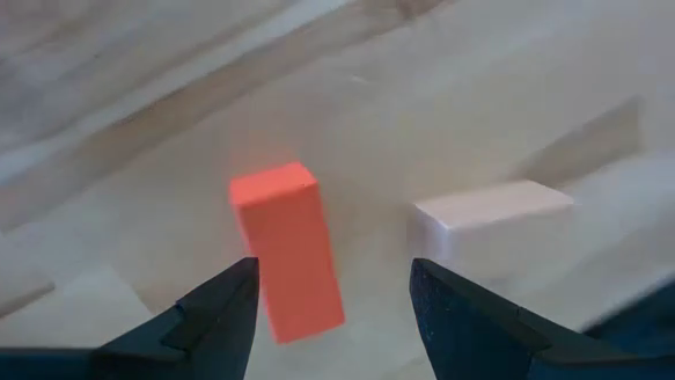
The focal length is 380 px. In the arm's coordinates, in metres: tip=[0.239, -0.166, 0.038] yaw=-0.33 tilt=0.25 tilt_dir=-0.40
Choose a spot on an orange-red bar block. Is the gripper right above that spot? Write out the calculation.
Orange-red bar block: pixel (286, 250)
Going straight down, the gripper lands at: (319, 243)
Error right in the picture ~ -0.011 m
Error up in the picture ~ -0.002 m
Picture right, in the arm's axes = (cos(yaw), sin(yaw)) = (cos(-0.33), sin(-0.33)) = (0.946, -0.324)
Picture up, in the arm's axes = (-sin(yaw), cos(yaw)) = (0.324, 0.946)
Move = error right * picture right + error up * picture up = -0.011 * (0.946, -0.324) + (-0.002) * (0.324, 0.946) = (-0.011, 0.002) m
New position = tip + move = (0.239, -0.166) + (-0.011, 0.002) = (0.228, -0.164) m
Length of the move = sqrt((-0.011)**2 + 0.002**2) = 0.011 m
Lined up (within 0.02 m)? 0.011 < 0.02, so yes
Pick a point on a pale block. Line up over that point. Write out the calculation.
Pale block: pixel (490, 220)
Going straight down, the gripper lands at: (319, 243)
Error right in the picture ~ 0.068 m
Error up in the picture ~ 0.002 m
Picture right, in the arm's axes = (cos(yaw), sin(yaw)) = (cos(-0.33), sin(-0.33)) = (0.946, -0.324)
Picture up, in the arm's axes = (-sin(yaw), cos(yaw)) = (0.324, 0.946)
Move = error right * picture right + error up * picture up = 0.068 * (0.946, -0.324) + 0.002 * (0.324, 0.946) = (0.065, -0.020) m
New position = tip + move = (0.239, -0.166) + (0.065, -0.020) = (0.304, -0.186) m
Length of the move = sqrt(0.065**2 + (-0.020)**2) = 0.068 m
Lined up already (within 0.02 m)? 0.068 >= 0.02, so no
